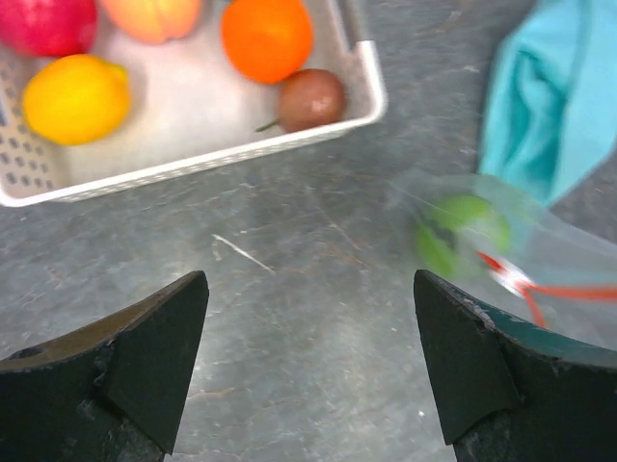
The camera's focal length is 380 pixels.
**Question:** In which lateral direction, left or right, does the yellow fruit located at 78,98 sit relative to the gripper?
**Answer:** left

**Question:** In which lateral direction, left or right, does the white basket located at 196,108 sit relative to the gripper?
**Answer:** left

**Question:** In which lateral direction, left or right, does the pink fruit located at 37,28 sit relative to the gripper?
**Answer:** left

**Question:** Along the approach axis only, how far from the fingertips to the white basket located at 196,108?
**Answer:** roughly 23.4 centimetres

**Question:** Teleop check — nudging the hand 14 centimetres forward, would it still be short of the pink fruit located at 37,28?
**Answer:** yes

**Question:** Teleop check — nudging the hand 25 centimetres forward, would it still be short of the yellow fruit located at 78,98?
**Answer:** no

